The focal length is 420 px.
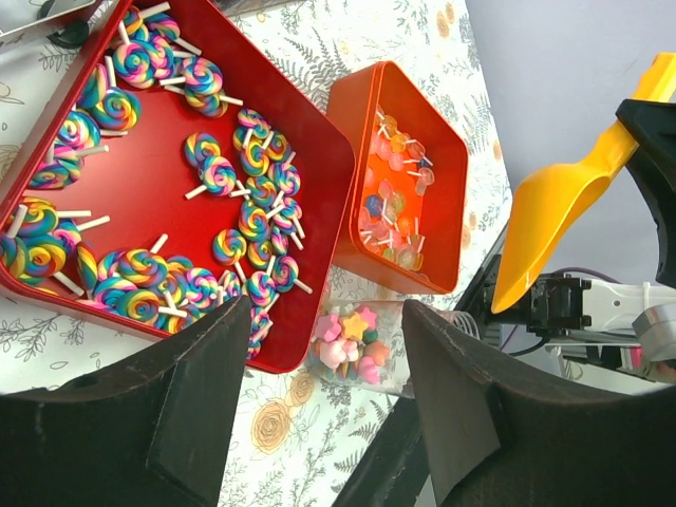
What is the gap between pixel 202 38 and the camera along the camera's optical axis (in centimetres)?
26.0

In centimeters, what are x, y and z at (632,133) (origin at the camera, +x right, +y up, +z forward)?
(20.7, 8.5, 28.0)

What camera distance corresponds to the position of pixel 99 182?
238 millimetres

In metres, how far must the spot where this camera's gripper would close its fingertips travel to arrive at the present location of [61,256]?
0.15

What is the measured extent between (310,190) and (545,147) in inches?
22.69

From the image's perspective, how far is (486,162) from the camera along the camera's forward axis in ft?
2.24

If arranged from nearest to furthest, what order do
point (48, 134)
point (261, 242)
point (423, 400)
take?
point (423, 400) → point (48, 134) → point (261, 242)

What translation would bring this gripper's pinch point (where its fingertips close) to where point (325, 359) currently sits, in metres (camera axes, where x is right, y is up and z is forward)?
(-0.002, -0.066, 0.190)

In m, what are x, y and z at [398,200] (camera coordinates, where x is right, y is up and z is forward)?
(0.077, 0.064, 0.463)

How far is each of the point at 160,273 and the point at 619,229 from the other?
813 millimetres

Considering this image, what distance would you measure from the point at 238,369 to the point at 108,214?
16.0 centimetres

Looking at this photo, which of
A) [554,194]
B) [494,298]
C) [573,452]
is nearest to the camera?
[573,452]

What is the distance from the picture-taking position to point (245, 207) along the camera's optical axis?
306 millimetres

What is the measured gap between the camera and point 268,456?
323 mm

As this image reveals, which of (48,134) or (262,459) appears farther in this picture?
(262,459)

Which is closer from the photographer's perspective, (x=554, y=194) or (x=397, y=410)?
(x=554, y=194)

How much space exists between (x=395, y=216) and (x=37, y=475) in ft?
1.41

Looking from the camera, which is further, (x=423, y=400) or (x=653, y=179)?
(x=653, y=179)

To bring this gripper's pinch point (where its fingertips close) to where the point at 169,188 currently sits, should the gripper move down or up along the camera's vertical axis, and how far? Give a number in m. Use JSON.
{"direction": "up", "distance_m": 0.063}

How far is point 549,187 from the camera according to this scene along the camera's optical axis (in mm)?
272

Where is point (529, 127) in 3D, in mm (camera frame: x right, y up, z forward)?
(356, 232, 732)

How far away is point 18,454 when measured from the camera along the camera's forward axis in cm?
4.5

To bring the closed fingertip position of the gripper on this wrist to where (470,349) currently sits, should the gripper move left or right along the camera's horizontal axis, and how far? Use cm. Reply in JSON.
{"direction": "right", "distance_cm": 3.4}

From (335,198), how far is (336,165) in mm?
29

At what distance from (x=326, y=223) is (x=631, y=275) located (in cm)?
74.2

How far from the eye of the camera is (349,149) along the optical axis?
32.3cm

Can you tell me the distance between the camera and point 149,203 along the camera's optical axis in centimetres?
25.9
